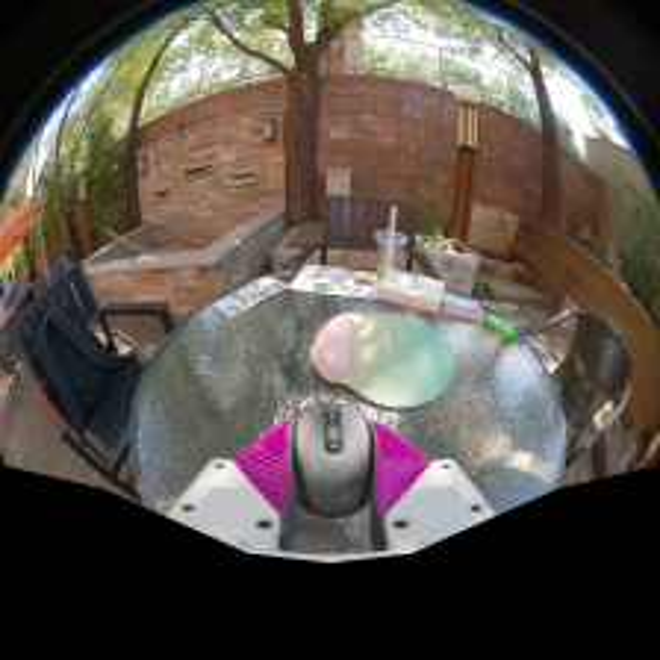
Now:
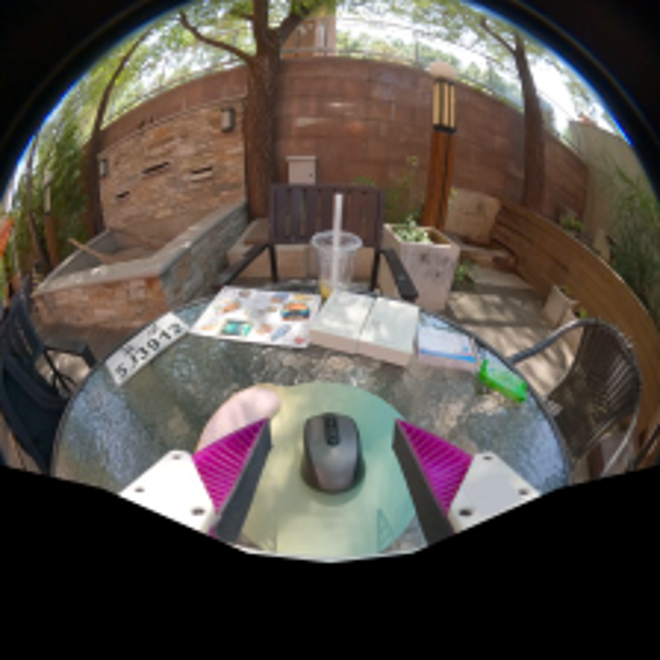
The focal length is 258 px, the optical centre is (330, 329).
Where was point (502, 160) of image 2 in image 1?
[522, 178]
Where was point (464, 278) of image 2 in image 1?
[484, 287]
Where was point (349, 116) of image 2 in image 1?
[381, 133]
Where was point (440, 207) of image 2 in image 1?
[464, 222]
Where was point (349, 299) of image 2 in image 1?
[400, 273]
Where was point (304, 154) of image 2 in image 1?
[341, 167]
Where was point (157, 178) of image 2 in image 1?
[199, 180]
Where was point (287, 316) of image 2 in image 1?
[358, 283]
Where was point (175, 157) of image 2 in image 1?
[217, 162]
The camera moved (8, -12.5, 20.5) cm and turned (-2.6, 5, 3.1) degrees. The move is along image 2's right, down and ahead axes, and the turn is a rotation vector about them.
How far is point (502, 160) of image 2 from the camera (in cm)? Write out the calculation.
Match in image 1: (522, 178)
Lens distortion: too large to triangulate
Depth by eye ≈ 230.7 cm
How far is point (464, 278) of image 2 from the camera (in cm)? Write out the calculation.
Match in image 1: (484, 287)
Lens distortion: too large to triangulate
Depth by eye ≈ 225.9 cm
